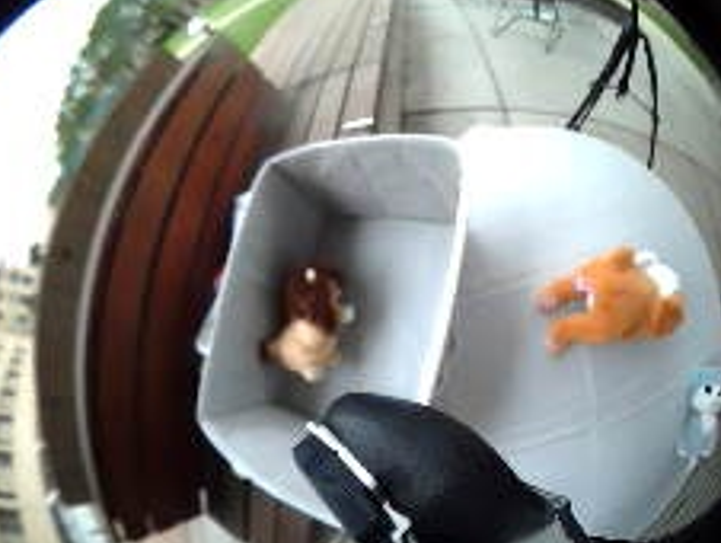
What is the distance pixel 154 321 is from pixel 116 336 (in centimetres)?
16.0

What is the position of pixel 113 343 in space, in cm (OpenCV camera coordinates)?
(-84.6, 25.6, 56.6)

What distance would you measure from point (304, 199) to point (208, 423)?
338mm

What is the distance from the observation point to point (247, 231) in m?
0.28

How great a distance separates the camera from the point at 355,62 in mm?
1111

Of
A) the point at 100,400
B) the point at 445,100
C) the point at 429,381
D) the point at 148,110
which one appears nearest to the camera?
the point at 429,381

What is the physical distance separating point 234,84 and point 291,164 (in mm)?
1192

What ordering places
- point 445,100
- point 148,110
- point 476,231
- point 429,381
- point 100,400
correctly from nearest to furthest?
point 429,381 → point 476,231 → point 100,400 → point 148,110 → point 445,100

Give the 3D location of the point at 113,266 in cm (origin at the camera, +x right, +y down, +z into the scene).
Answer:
(-84.2, -2.3, 58.4)

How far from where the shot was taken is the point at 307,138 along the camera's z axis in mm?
1019

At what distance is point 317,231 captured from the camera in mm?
391

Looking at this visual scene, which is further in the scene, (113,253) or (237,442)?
(113,253)

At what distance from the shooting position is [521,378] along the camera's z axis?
26.2 centimetres

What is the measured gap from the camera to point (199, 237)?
87.3 centimetres

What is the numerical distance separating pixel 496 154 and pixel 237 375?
503 millimetres

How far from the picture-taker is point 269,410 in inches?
12.59

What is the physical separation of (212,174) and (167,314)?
63.5cm

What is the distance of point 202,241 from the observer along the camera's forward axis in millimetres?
886

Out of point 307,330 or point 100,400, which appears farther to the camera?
point 100,400

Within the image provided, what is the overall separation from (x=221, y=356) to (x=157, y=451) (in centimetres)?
98.0

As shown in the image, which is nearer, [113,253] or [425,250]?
[425,250]

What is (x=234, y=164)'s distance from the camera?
39.68 inches

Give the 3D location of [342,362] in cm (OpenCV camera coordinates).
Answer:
(-2.2, 12.9, 33.7)
